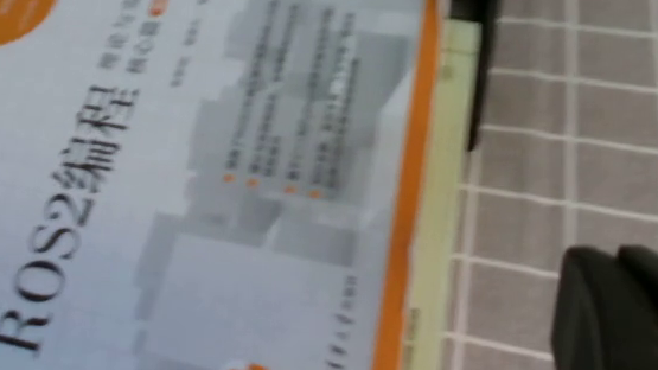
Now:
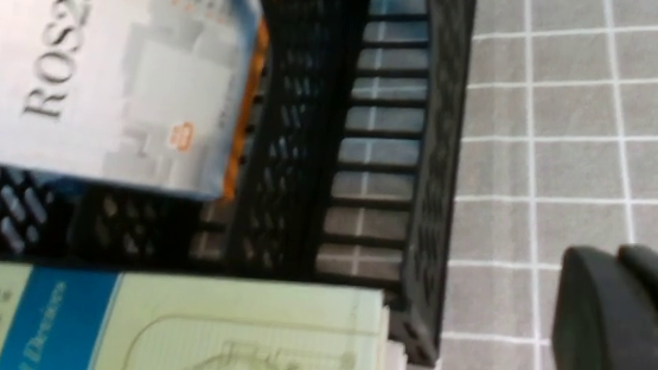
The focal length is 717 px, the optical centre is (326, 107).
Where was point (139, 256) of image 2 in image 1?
hidden
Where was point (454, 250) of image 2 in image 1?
[490, 63]
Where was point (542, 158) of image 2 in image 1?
out of view
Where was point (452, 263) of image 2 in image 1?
[487, 73]
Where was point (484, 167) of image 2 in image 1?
out of view
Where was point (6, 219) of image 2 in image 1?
out of view
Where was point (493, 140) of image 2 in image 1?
out of view
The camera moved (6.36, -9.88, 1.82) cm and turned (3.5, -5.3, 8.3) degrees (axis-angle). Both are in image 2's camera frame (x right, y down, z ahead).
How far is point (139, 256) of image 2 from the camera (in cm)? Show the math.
Match in image 1: hidden, so can't triangulate
Depth by eye: about 40.5 cm
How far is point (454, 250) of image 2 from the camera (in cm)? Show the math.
Match in image 1: (490, 63)
Lens distortion: small
Corrected for the turn = (490, 63) rotated by (-3.5, 5.3, -8.3) degrees = (556, 78)
Parallax in y = 78 - 250 = -172 px
Pixels from centre = 78 - 107 = -29 px
Depth = (focal length * move down - pixels from centre * move ahead) / parallax = (717 * (-9.88) - (-29) * 1.82) / (-172) = (-7083.96 - (-52.78)) / (-172) = -7031.18 / (-172) = 40.9 cm
